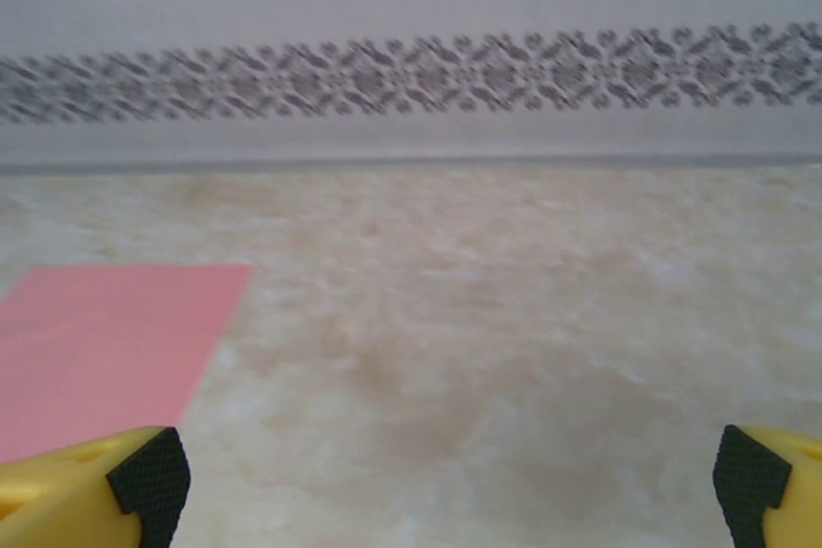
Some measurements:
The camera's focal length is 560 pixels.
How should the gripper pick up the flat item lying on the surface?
Gently, pinching it by an edge

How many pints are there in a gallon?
Eight pints

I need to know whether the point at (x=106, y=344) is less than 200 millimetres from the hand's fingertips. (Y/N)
N

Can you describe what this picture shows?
Two yellow gripper fingers with black pads reach over a mottled beige surface with a flat pink piece on the left and a white band with a grey ornamental pattern along the back.

